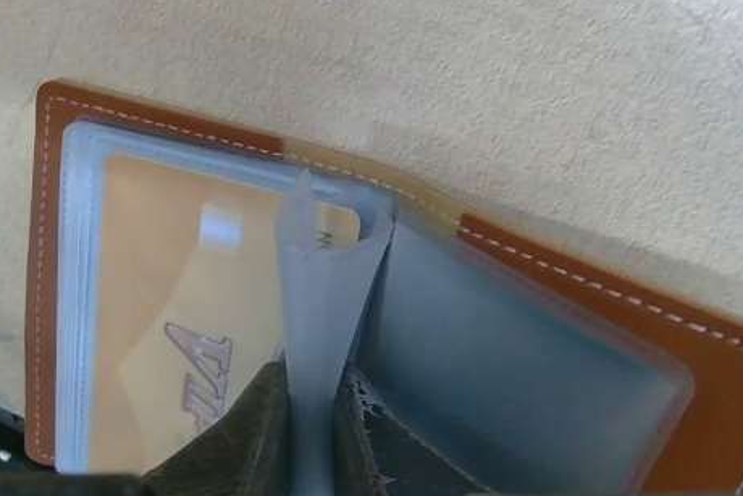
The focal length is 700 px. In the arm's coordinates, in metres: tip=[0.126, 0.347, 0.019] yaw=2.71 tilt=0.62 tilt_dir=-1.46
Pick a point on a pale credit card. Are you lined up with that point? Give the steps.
Pale credit card: at (186, 309)
Where the gripper would land if lowered straight down: (331, 363)
Gap right in the picture: about -0.029 m
Gap up in the picture: about 0.013 m
Picture right, in the arm's axes = (cos(yaw), sin(yaw)) = (cos(2.71), sin(2.71)) = (-0.908, 0.418)
Picture up, in the arm's axes = (-sin(yaw), cos(yaw)) = (-0.418, -0.908)
Move = gap right * picture right + gap up * picture up = -0.029 * (-0.908, 0.418) + 0.013 * (-0.418, -0.908) = (0.021, -0.024) m
Target = tip + move = (0.126, 0.347) + (0.021, -0.024) = (0.147, 0.323) m
Distance to move = sqrt(0.021^2 + (-0.024)^2) = 0.032 m
Lined up (within 0.02 m)? 0.032 >= 0.02, so no
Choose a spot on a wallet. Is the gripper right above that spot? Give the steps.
Wallet: at (582, 385)
Where the gripper would land if lowered straight down: (331, 363)
Gap right in the picture: about 0.053 m
Gap up in the picture: about 0.009 m, after correcting for the viewing angle (in raw pixels, the point is below the landing spot)
Picture right, in the arm's axes = (cos(yaw), sin(yaw)) = (cos(2.71), sin(2.71)) = (-0.908, 0.418)
Picture up, in the arm's axes = (-sin(yaw), cos(yaw)) = (-0.418, -0.908)
Move = gap right * picture right + gap up * picture up = 0.053 * (-0.908, 0.418) + 0.009 * (-0.418, -0.908) = (-0.052, 0.014) m
Target = tip + move = (0.126, 0.347) + (-0.052, 0.014) = (0.074, 0.361) m
Distance to move = sqrt((-0.052)^2 + 0.014^2) = 0.054 m
Lined up (within 0.02 m)? 0.054 >= 0.02, so no
